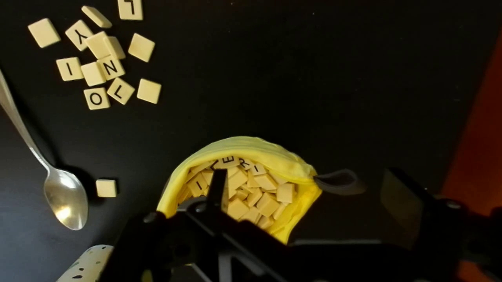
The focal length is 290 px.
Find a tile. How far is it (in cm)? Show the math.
Location: (42, 29)
Edge pixels: (34, 38), (53, 27)
Size in the image = √((53 - 34)² + (38 - 27)²) = 22 px
True size ≈ 2.0 cm
Distance from the camera = focal length · true size / size in the image = 290 · 2.0 / 22 = 26.4 cm
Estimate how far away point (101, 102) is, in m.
0.269
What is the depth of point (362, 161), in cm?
30.0
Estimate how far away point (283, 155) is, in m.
0.237
